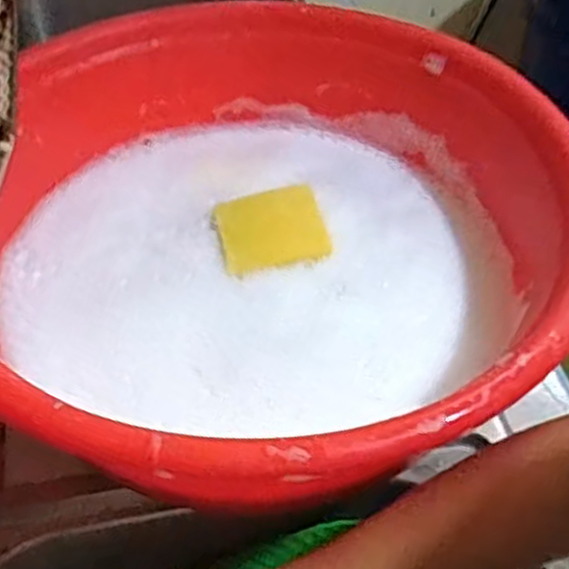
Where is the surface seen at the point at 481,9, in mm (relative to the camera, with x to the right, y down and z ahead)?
(346, -482, 1383)

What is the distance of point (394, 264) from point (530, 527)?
0.23 metres

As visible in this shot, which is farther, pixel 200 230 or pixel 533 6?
pixel 533 6

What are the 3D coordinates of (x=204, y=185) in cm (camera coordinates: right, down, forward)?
(-6.5, -8.0, 63.2)

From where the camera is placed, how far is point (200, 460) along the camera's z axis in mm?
344

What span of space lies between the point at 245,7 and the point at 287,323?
0.28 metres

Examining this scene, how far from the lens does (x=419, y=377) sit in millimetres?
490

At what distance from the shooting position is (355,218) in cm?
60.1

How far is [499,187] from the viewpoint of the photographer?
56.8cm

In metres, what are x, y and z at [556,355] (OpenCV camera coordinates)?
(0.138, 0.036, 0.386)

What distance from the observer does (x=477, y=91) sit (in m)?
0.58

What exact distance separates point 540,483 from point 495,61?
31.8 centimetres

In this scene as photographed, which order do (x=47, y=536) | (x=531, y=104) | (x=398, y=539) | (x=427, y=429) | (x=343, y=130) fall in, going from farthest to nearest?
(x=343, y=130), (x=531, y=104), (x=47, y=536), (x=398, y=539), (x=427, y=429)

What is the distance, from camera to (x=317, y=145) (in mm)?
665

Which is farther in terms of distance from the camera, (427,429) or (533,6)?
(533,6)

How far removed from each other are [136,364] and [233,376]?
6.4 cm

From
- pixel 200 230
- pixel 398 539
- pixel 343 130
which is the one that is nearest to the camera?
pixel 398 539

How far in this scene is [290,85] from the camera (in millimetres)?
669

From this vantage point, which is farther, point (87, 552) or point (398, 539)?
point (87, 552)

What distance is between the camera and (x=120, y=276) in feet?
1.83

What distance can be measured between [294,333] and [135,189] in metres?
0.20

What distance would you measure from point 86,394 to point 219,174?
0.23m

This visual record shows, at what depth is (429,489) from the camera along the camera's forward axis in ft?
1.33
